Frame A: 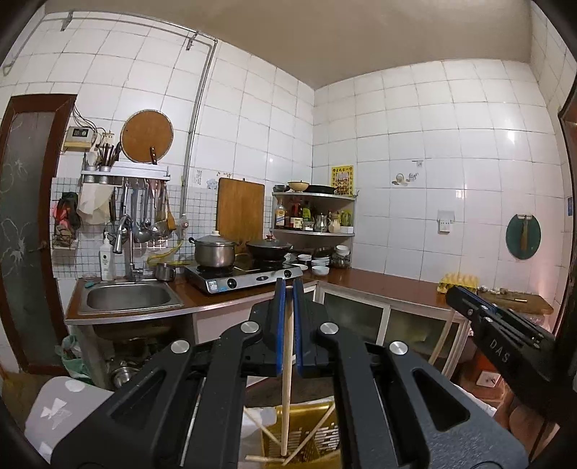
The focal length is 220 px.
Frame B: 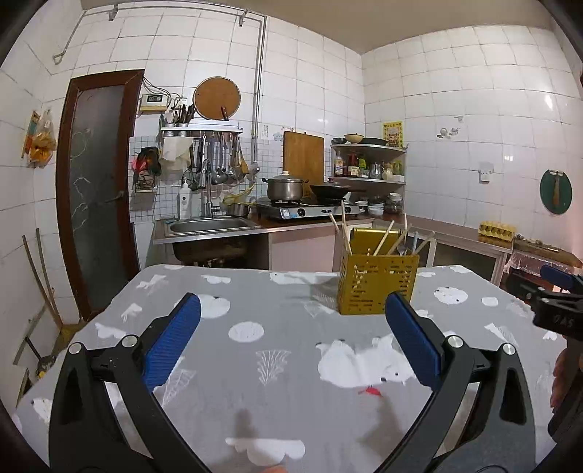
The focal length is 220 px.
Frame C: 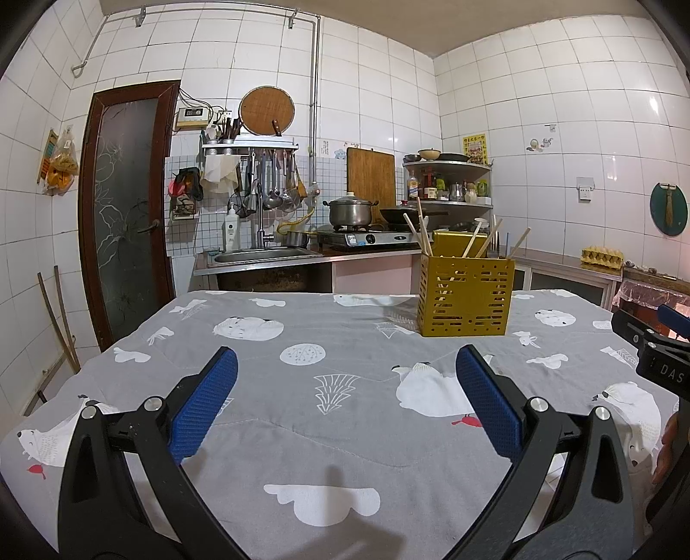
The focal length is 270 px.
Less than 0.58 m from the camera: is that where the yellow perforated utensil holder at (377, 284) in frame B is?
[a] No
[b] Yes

[b] Yes

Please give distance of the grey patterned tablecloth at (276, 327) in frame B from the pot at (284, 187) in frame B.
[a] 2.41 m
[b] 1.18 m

[b] 1.18 m

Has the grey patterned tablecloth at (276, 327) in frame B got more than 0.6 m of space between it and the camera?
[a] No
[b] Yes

[a] No

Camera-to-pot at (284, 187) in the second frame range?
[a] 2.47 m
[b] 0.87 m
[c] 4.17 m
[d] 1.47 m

[d] 1.47 m

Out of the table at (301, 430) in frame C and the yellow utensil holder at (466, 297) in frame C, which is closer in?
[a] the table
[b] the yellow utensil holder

[a] the table

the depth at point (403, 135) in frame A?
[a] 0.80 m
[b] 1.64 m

[b] 1.64 m

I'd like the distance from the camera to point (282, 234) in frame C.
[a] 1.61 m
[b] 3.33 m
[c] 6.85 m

[a] 1.61 m

